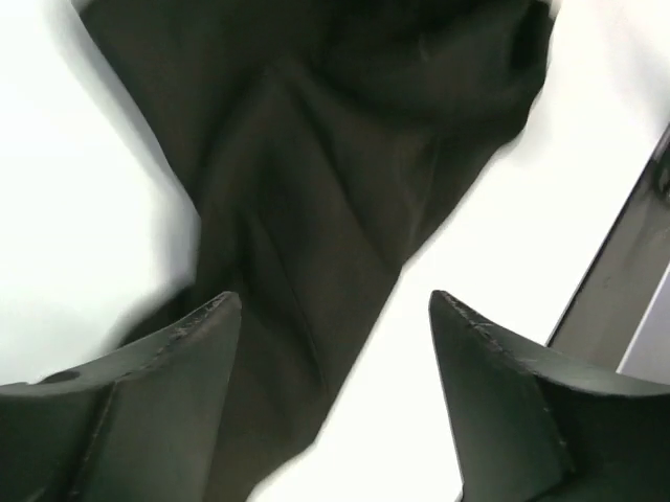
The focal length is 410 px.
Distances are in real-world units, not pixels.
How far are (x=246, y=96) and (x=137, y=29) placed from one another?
0.071m

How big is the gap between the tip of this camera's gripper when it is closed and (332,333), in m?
0.156

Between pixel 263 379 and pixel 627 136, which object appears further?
pixel 627 136

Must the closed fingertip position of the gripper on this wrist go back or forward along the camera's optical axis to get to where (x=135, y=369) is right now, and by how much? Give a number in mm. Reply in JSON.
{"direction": "back", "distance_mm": 72}

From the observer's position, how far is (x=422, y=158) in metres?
0.334

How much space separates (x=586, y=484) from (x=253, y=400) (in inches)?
9.58

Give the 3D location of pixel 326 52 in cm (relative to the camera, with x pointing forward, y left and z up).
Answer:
(28.8, 0.9, 14.3)

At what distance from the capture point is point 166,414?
8.6cm

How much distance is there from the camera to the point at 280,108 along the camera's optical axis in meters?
0.276

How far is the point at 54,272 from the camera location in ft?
0.723

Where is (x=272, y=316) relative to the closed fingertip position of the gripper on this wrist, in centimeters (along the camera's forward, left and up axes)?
(12.7, 4.4, -2.7)

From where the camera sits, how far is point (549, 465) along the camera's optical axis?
0.221ft

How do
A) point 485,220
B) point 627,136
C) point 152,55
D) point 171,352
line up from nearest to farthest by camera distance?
1. point 171,352
2. point 152,55
3. point 485,220
4. point 627,136

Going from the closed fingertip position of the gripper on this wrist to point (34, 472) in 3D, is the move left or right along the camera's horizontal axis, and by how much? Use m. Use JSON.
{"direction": "left", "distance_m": 0.039}

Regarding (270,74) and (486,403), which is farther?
(270,74)

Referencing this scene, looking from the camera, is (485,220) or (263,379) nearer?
(263,379)

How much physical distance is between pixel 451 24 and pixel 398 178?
0.131 meters

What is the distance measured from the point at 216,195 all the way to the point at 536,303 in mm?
335

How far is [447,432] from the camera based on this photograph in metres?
0.363

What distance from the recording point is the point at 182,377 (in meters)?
0.094

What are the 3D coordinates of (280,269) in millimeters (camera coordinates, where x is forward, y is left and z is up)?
(279, 41, -12)

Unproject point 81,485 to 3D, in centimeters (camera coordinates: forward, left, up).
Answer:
(6.2, 4.0, -3.7)

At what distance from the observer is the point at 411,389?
341mm

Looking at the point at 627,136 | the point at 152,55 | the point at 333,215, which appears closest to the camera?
the point at 152,55

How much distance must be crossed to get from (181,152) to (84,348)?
12.9 cm

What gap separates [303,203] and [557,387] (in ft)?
0.776

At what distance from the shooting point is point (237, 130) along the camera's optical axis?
263 mm
